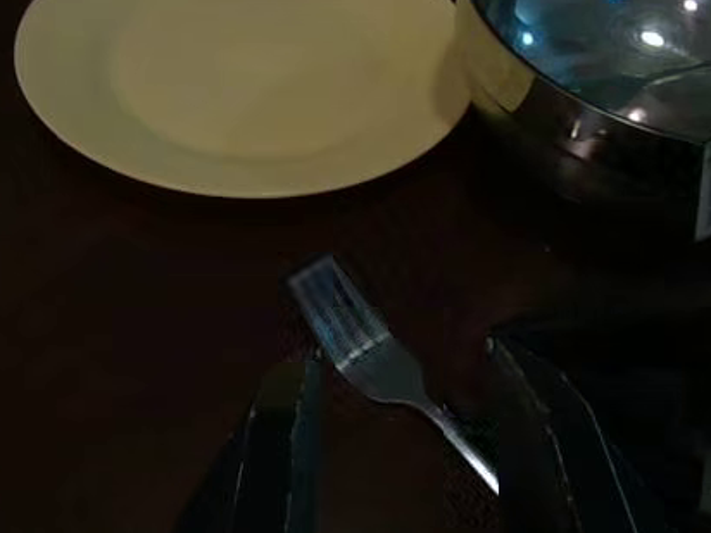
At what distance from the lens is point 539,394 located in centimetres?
8.6

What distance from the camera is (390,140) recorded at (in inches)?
11.67

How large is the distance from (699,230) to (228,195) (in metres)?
0.158

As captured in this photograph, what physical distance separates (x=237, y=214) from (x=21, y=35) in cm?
13.3

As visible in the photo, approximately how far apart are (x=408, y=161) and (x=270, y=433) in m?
0.217

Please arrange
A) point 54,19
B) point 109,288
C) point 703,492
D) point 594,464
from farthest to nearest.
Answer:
point 54,19 > point 109,288 > point 703,492 > point 594,464

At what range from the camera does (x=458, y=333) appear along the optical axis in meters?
0.245

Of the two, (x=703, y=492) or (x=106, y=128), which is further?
(x=106, y=128)

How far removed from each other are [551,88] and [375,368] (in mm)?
113

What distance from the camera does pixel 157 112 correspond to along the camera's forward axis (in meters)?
0.298

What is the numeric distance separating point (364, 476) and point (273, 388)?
0.130 meters

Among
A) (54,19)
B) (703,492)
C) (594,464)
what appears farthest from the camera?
(54,19)

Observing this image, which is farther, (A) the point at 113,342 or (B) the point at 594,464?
(A) the point at 113,342

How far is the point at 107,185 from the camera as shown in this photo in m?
0.269

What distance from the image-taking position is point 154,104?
0.302 metres

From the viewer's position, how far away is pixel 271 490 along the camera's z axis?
75 millimetres

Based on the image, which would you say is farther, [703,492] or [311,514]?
[703,492]

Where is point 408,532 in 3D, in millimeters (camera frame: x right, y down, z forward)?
(15, 77, 202)

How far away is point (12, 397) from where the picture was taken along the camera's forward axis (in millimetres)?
212

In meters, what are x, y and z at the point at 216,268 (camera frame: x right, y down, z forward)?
(-0.050, 0.001, 0.251)

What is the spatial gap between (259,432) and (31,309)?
0.178 m

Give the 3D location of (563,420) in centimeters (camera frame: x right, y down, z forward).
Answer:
(2.5, 1.8, 8.3)

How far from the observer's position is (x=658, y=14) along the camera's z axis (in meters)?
0.314
